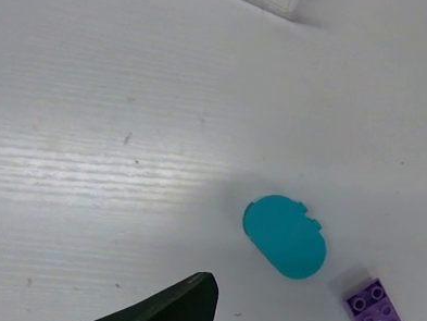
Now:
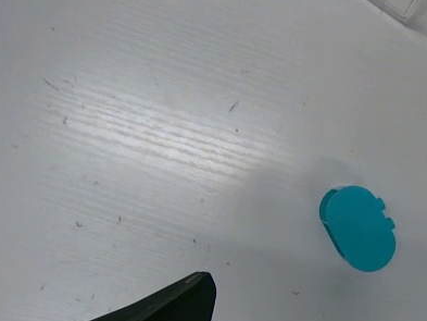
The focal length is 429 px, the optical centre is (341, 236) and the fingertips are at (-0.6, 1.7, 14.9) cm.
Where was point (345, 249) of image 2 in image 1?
[276, 260]
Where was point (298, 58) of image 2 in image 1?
[185, 74]
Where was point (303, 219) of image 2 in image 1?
[229, 239]
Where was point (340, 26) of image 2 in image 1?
[223, 34]
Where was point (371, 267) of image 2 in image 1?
[306, 272]
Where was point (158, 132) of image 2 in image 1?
[50, 180]
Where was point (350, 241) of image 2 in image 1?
[279, 251]
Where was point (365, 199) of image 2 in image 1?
[285, 206]
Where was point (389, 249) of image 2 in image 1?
[320, 252]
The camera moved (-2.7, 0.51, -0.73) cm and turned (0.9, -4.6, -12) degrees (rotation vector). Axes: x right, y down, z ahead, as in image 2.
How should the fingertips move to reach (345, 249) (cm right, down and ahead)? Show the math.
Match in image 1: (276, 260)
Lens distortion: small
Corrected for the turn = (276, 260) rotated by (-0.9, 4.6, 12) degrees = (306, 256)
Shift in x = 306 - 345 = -39 px
Pixels from centre = 306 - 341 = -35 px
Depth = (focal length * move right - pixels from centre * move ahead) / shift = (429 * (-2.7) - (-35) * (-0.73)) / (-39) = (-1158.3 - 25.55) / (-39) = -1183.85 / (-39) = 30.4 cm
Right of the camera = (x - centre x) * depth / focal length = (345 - 341) * 30.4 / 429 = 0.3 cm
Down from the camera = (y - centre y) * depth / focal length = (249 - 236) * 30.4 / 429 = 0.9 cm
From the fingertips = (right, down, depth) - fingertips = (0.3, 0.9, 30.4) - (-0.6, 1.7, 14.9) = (0.9, -0.8, 15.5) cm
Between the fingers? no
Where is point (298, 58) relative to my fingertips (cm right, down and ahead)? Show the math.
Match in image 1: (185, 74)
Lens distortion: small
Corrected for the turn = (185, 74) rotated by (-0.9, 4.6, 12) degrees = (258, 61)
Shift in x = 258 - 298 = -40 px
Pixels from centre = 258 - 341 = -83 px
Depth = (focal length * move right - pixels from centre * move ahead) / shift = (429 * (-2.7) - (-83) * (-0.73)) / (-40) = (-1158.3 - 60.59) / (-40) = -1218.89 / (-40) = 30.5 cm
Right of the camera: about -3.1 cm
Down from the camera: about -12.8 cm
From the fingertips = (right, down, depth) - fingertips = (-3.1, -12.8, 30.5) - (-0.6, 1.7, 14.9) = (-2.5, -14.5, 15.6) cm
Between the fingers? no
